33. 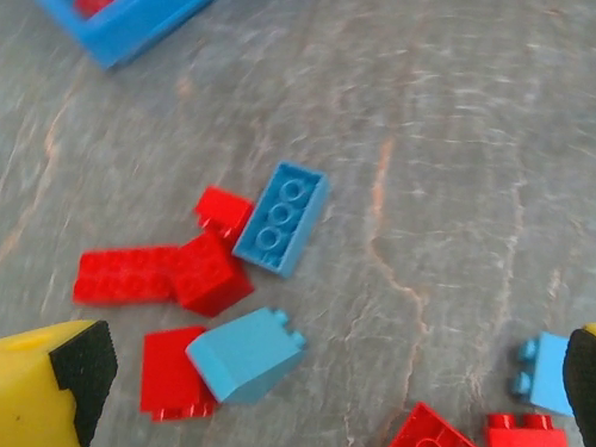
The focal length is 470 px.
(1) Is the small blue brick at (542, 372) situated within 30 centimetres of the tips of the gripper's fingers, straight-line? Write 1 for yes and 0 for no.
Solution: 1
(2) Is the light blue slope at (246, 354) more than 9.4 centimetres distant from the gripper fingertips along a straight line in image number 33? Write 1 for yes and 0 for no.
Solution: 1
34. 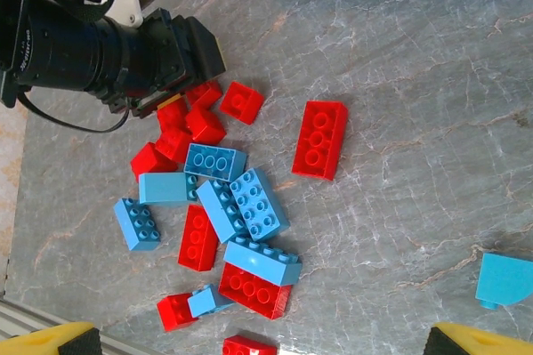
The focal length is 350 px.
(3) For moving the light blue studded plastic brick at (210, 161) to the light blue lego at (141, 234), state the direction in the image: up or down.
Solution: down
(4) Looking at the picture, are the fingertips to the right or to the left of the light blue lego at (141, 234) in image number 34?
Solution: right
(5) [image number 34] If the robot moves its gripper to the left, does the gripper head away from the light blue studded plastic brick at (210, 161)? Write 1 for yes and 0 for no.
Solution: 0
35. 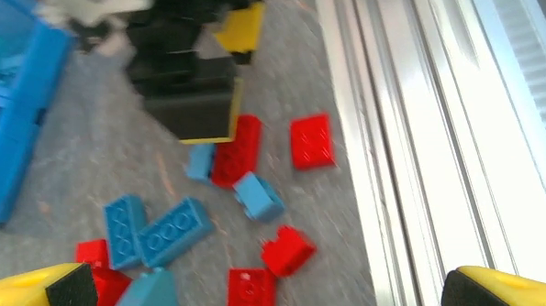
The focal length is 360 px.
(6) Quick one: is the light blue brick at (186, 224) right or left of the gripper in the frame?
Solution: left
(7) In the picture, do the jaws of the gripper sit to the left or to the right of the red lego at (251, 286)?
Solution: right
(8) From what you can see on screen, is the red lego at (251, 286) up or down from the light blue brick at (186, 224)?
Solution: down
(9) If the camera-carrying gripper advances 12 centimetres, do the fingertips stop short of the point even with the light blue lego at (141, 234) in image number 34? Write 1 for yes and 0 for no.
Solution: 1
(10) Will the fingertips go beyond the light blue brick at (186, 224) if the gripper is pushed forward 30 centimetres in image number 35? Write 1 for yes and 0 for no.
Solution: 1
